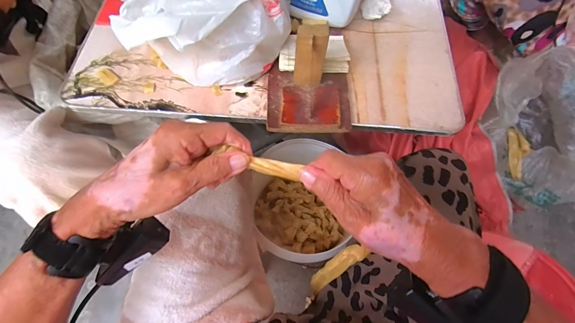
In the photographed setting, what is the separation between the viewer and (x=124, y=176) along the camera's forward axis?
0.214 m

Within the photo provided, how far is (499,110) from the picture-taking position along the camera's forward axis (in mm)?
757

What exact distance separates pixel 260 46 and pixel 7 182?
419 mm

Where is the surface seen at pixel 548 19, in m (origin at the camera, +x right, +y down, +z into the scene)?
(0.585, -0.318, 0.660)

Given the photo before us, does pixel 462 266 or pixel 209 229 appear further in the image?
pixel 209 229

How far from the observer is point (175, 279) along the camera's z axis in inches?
13.08

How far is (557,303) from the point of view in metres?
0.457

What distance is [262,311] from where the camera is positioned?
1.331ft

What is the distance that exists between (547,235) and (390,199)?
37.33 inches

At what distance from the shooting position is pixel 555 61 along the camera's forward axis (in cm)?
64.5

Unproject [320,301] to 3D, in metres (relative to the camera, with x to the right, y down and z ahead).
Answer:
(0.048, 0.199, 0.419)

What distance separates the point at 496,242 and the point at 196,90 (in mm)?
549

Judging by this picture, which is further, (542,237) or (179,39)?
(542,237)

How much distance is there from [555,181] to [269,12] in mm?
839

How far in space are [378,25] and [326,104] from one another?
0.214m

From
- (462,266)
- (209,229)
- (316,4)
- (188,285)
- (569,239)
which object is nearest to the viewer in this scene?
(462,266)

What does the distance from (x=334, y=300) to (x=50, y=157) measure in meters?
0.470

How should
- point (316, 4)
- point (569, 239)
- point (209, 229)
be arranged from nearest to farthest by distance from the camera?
point (209, 229) < point (316, 4) < point (569, 239)

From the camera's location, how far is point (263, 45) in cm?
40.7

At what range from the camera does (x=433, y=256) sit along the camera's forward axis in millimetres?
203

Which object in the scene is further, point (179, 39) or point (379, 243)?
point (179, 39)

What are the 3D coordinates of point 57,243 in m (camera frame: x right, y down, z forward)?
(-0.164, 0.059, 0.210)

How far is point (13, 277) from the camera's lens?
212 millimetres
